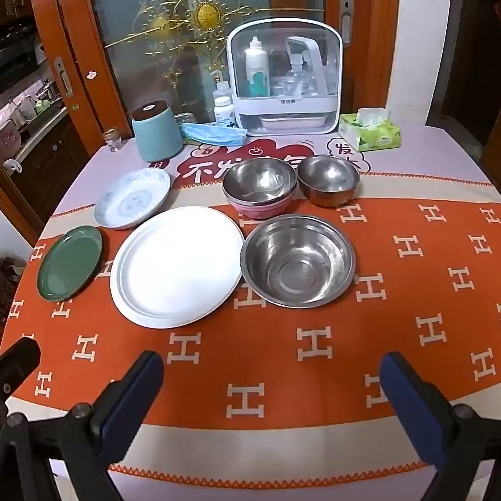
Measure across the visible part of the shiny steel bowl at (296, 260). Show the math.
Actual size ≈ 14.9 cm
Opposite edges: (240, 255), (355, 267)
Size in the image = sqrt((355 - 240)^2 + (267 - 255)^2) = 116 px
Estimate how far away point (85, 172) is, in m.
0.613
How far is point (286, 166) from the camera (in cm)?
42.6
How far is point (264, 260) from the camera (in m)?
0.388
